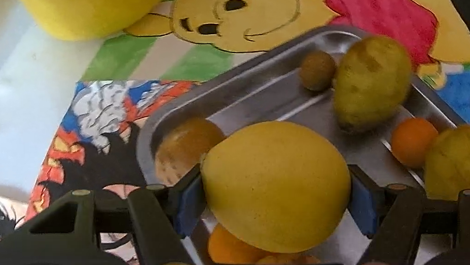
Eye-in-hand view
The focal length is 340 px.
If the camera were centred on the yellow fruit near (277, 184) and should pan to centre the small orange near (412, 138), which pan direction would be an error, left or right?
left
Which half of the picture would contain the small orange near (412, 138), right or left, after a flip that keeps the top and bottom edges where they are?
left
